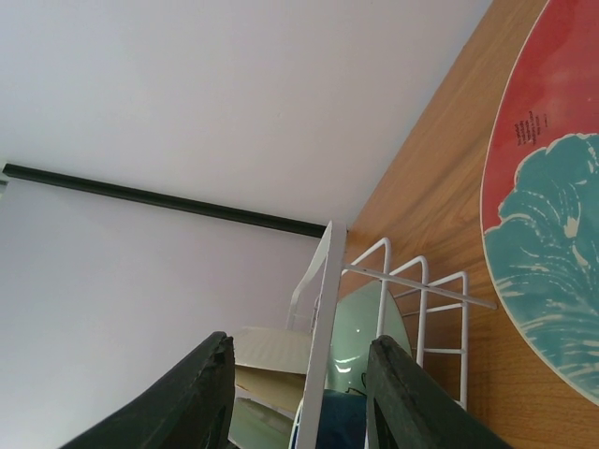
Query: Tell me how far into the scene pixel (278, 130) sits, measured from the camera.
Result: Its depth is about 60 cm.
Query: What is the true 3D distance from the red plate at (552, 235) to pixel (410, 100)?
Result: Roughly 35 cm.
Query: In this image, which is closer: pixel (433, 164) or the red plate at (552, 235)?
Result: The red plate at (552, 235) is closest.
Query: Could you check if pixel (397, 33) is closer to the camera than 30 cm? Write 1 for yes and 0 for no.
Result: 0
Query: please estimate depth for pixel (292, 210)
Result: 92 cm or so.
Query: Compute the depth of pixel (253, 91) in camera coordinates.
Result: Depth: 53 cm.
